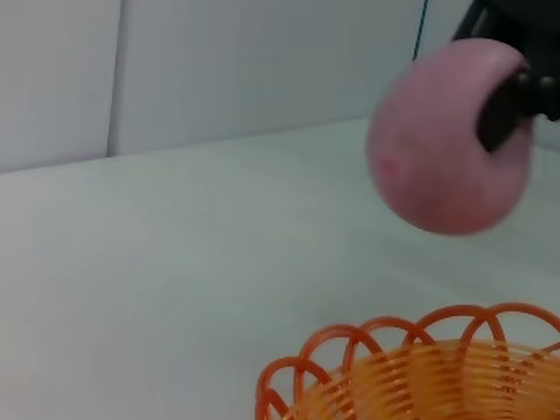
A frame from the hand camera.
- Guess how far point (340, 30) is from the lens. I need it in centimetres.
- Estimated at 79 centimetres.
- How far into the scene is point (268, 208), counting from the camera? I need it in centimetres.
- Around 60 centimetres.
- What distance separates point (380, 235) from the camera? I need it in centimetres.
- About 58 centimetres.
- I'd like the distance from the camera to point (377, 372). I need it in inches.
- Maybe 13 inches.
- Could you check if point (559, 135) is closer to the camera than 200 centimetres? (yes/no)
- Yes
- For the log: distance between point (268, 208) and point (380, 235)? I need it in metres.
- Looks like 0.07 metres.
